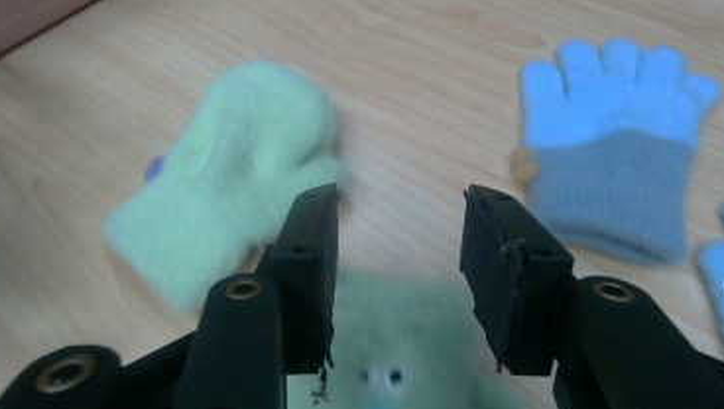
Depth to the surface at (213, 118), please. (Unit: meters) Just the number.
0.192
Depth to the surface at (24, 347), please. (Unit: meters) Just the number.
0.166
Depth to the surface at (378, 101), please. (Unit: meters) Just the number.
0.221
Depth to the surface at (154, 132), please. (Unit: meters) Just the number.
0.216
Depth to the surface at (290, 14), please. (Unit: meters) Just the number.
0.258
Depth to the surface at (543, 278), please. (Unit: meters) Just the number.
0.073
